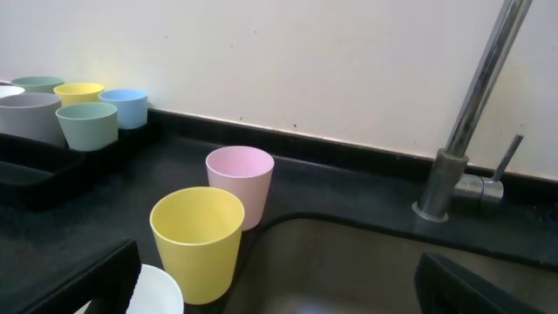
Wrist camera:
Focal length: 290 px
If the yellow cup at (x=196, y=218) is the target, is a rightward correction in the camera view the wrong move? Answer: yes
Gust hitting the faucet at (x=450, y=182) on its outward-facing side: would it move left or right in the photo? Answer: left
After turning this image a quarter turn clockwise, is the yellow cup at (x=196, y=218) below or above the pale grey cup at (x=88, y=120)? Answer: below
Looking through the camera, which side of the pink cup at (x=239, y=165) does the pale grey cup at (x=88, y=120) not sit on, right or left? Answer: right
For a vector drawn from the pink cup at (x=239, y=165) to the faucet at (x=450, y=182) in image coordinates, does its horizontal component point left or right? Answer: right
